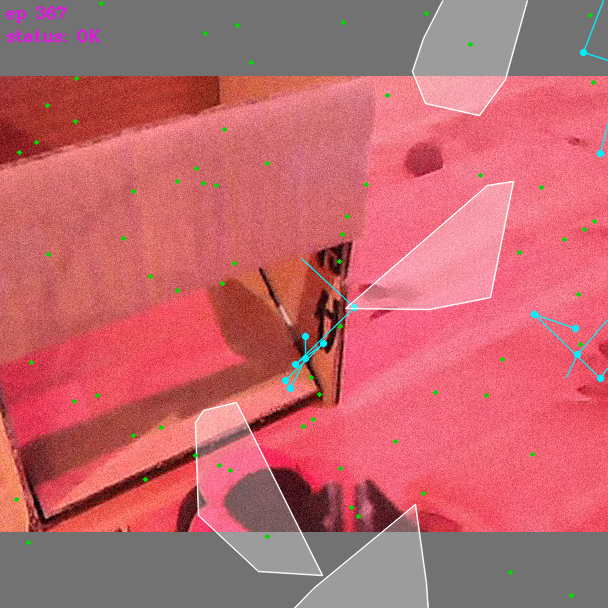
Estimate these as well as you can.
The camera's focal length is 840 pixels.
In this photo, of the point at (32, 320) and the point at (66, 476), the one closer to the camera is the point at (32, 320).
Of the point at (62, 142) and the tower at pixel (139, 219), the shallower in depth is the tower at pixel (139, 219).
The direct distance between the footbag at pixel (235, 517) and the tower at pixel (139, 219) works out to 12 cm.
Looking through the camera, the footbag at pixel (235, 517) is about 31 cm away.
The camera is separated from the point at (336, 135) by 30 cm.
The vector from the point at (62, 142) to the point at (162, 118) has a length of 4 cm.
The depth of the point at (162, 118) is 38 cm.
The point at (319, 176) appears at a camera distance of 31 cm.
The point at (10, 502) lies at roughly 36 cm from the camera.
